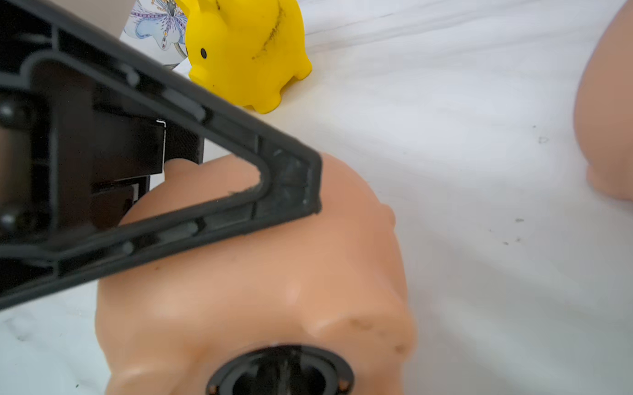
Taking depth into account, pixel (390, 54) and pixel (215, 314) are 27 centimeters apart.
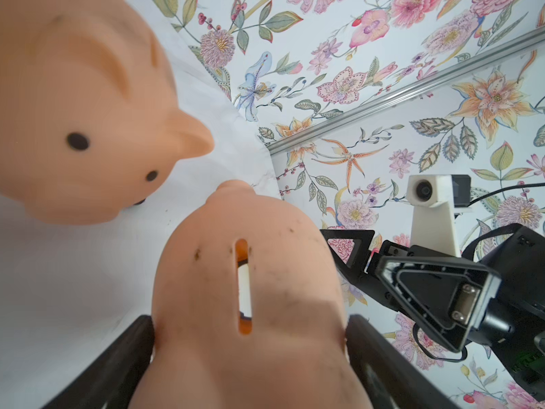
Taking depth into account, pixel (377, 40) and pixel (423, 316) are 67 centimeters apart.
